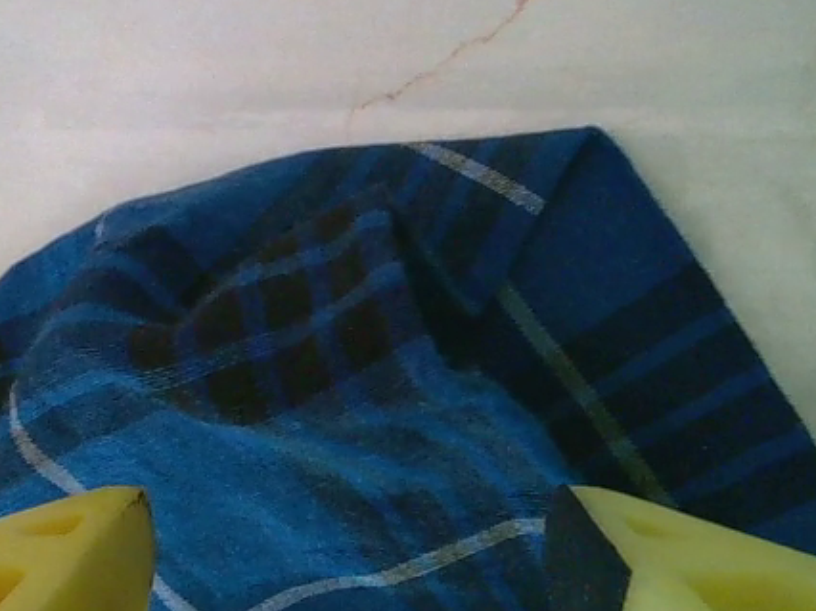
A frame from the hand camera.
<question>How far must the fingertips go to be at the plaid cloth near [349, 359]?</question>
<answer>approx. 0.029 metres</answer>
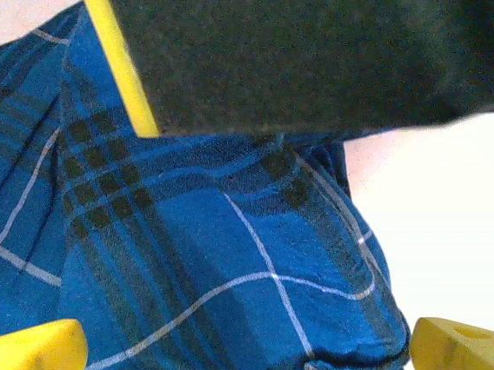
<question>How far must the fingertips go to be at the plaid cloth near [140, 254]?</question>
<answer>approx. 0.064 metres</answer>
